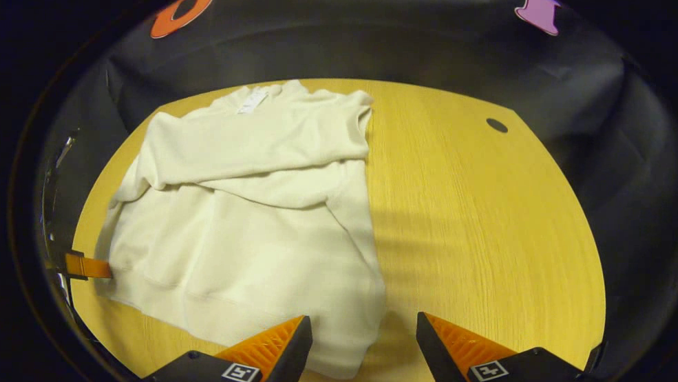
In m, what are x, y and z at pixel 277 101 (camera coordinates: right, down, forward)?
(-0.129, -0.207, 0.406)

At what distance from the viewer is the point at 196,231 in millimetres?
205

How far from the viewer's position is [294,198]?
0.236m

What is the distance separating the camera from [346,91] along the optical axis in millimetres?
449

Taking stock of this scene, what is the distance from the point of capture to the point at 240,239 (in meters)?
0.200

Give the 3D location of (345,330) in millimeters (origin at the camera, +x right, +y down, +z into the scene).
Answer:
(2, 128, 147)

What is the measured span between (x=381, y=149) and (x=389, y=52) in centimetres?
34.8

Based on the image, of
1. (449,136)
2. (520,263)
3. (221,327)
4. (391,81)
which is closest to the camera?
(221,327)

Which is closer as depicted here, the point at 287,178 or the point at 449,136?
the point at 287,178

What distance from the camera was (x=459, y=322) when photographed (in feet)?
0.486

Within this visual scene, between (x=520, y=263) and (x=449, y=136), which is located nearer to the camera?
(x=520, y=263)

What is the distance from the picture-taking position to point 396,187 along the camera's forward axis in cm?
25.6

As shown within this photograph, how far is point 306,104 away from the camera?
0.388 metres

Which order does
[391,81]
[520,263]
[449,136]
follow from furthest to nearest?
[391,81]
[449,136]
[520,263]

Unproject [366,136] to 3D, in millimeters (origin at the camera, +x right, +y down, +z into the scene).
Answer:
(39, -93, 323)

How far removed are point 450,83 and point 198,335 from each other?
28.53 inches

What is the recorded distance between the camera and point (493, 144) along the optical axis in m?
0.328

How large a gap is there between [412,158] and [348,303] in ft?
0.740

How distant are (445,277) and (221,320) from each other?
21.8 cm

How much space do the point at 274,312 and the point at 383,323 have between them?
0.308 feet

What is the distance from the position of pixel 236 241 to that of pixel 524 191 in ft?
1.304

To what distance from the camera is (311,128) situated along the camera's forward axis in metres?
0.310
